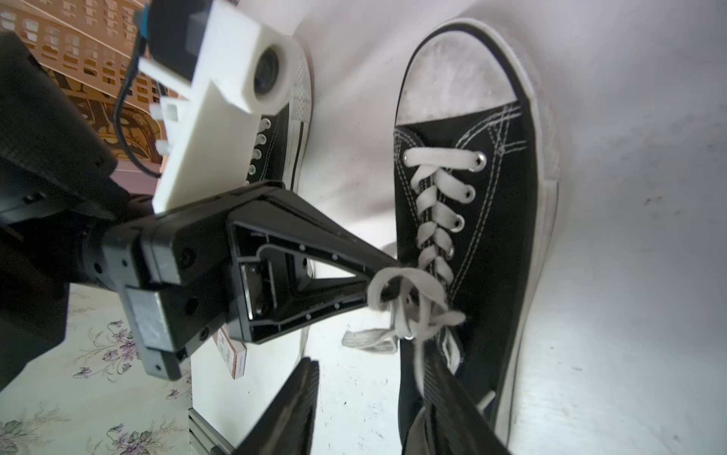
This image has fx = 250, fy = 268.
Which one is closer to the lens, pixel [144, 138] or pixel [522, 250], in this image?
pixel [522, 250]
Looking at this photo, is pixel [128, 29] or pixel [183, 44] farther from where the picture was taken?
pixel [128, 29]
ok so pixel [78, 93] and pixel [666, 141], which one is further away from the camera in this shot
pixel [78, 93]
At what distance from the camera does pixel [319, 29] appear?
273 mm
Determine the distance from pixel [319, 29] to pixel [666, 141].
292 mm
